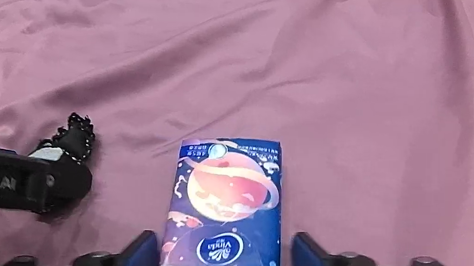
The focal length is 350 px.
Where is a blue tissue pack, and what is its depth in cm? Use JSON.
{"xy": [223, 229], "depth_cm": 13.3}
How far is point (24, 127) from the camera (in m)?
0.223
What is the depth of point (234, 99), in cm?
22.3
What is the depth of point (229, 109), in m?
0.219
